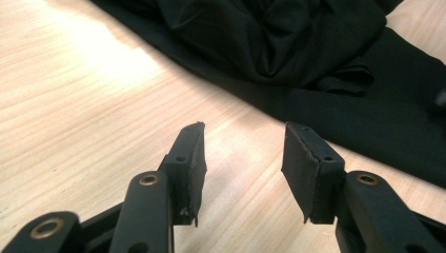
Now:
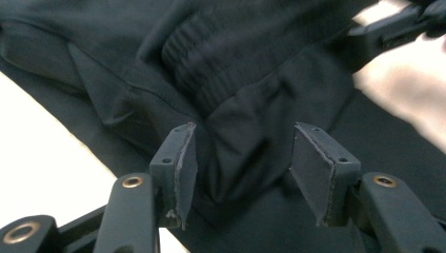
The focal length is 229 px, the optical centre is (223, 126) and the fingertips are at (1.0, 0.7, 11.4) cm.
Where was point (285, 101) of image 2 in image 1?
[323, 16]
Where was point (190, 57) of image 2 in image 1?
out of view
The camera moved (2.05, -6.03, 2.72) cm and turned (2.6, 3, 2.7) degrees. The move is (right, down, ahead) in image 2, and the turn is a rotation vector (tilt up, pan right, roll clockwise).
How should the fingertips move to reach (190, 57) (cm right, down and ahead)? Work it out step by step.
Same point in image 1: out of view, so can't triangulate
Depth ≈ 15.3 cm
Right of the camera = (x - centre x) · depth / focal length = (190 - 223) · 15.3 / 229 = -2.2 cm
Down from the camera = (y - centre y) · depth / focal length = (57 - 126) · 15.3 / 229 = -4.6 cm
From the fingertips = (right, down, depth) - fingertips = (-2.2, -4.6, 15.3) - (1.0, 0.7, 11.4) = (-3.2, -5.3, 3.9) cm
Between the fingers? no
